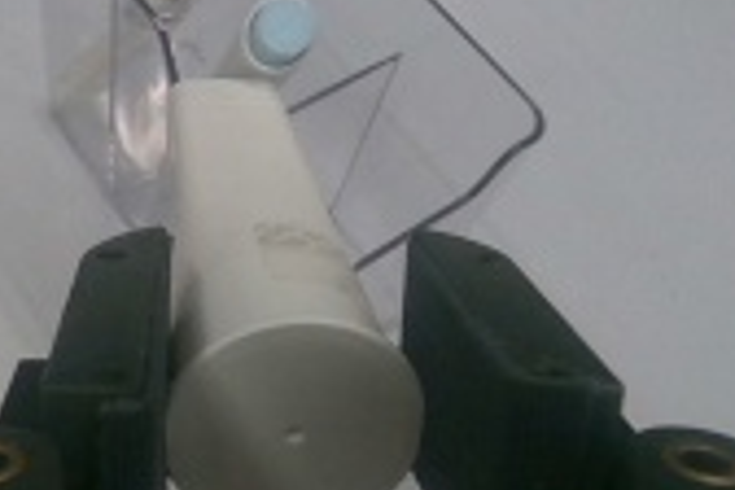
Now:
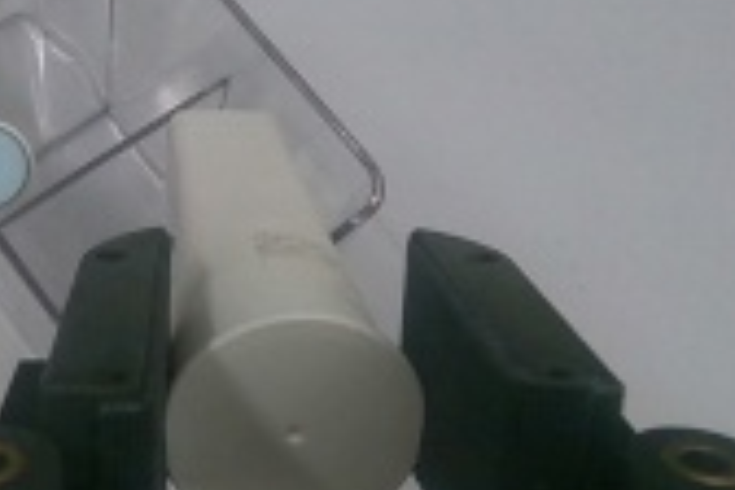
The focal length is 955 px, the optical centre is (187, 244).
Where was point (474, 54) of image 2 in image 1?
[569, 98]
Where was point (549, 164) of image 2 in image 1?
[638, 191]
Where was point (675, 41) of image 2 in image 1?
out of view
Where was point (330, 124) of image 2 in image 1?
[497, 74]
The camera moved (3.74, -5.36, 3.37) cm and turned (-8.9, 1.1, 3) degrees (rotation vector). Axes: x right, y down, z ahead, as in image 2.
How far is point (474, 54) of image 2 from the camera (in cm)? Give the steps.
Same point in image 1: (569, 98)
Lens distortion: small
With the camera's turn undone = (569, 98) rotated by (8.9, -1.1, -3) degrees = (550, -77)
Parallax in y = -77 - 54 = -131 px
Pixels from centre = -77 - 244 = -321 px
Depth = (focal length * move down - pixels from centre * move ahead) / parallax = (955 * (-5.36) - (-321) * 3.37) / (-131) = (-5118.8 - (-1081.77)) / (-131) = -4037.03 / (-131) = 30.8 cm
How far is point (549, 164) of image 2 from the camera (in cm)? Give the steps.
Same point in image 1: (638, 191)
Lens distortion: small
With the camera's turn undone = (638, 191) rotated by (8.9, -1.1, -3) degrees = (618, 17)
Parallax in y = 17 - 164 = -147 px
Pixels from centre = 17 - 244 = -227 px
Depth = (focal length * move down - pixels from centre * move ahead) / parallax = (955 * (-5.36) - (-227) * 3.37) / (-147) = (-5118.8 - (-764.99)) / (-147) = -4353.81 / (-147) = 29.6 cm
